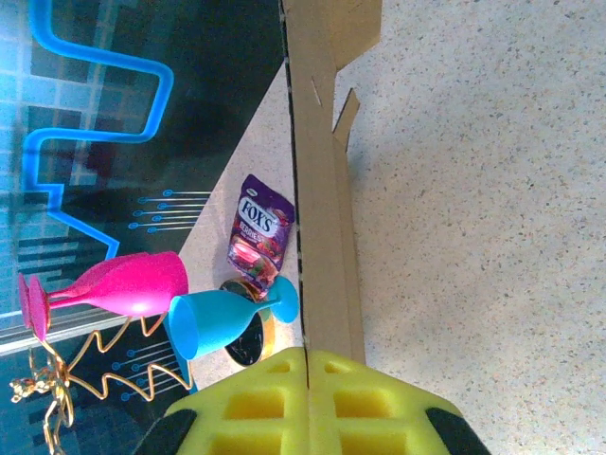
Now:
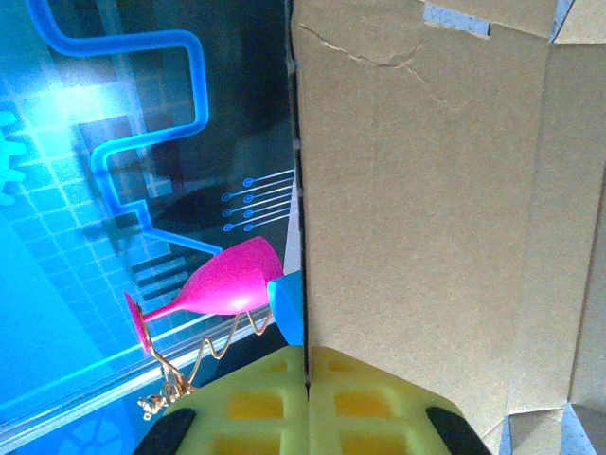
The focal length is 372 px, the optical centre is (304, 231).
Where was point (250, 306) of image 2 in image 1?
[150, 312]
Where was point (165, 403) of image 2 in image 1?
[40, 388]
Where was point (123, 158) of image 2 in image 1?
[60, 145]
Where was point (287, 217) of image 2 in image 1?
[189, 229]
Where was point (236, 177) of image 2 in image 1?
[158, 186]
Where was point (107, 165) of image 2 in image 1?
[40, 146]
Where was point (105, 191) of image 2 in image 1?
[27, 167]
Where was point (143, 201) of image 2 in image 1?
[61, 185]
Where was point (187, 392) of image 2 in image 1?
[66, 380]
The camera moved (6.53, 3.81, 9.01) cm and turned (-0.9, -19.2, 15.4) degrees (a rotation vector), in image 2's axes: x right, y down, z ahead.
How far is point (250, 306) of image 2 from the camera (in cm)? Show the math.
In image 1: (150, 312)
Lens distortion: small
Corrected for the turn = (150, 312) rotated by (0.9, 19.2, -15.4) degrees = (305, 320)
Parallax in x = 305 - 250 = 55 px
Pixels from centre = 305 - 304 = 1 px
Depth = (focal length * move right - pixels from centre * move ahead) / parallax = (372 * 6.53 - 1 * 9.01) / 55 = (2429.16 - 9.01) / 55 = 2420.15 / 55 = 44.0 cm
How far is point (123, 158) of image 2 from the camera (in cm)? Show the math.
In image 1: (60, 145)
Lens distortion: small
Corrected for the turn = (60, 145) rotated by (0.9, 19.2, -15.4) degrees = (197, 195)
Parallax in x = 197 - 123 = 74 px
Pixels from centre = 197 - 304 = -107 px
Depth = (focal length * move right - pixels from centre * move ahead) / parallax = (372 * 6.53 - (-107) * 9.01) / 74 = (2429.16 - (-964.07)) / 74 = 3393.23 / 74 = 45.9 cm
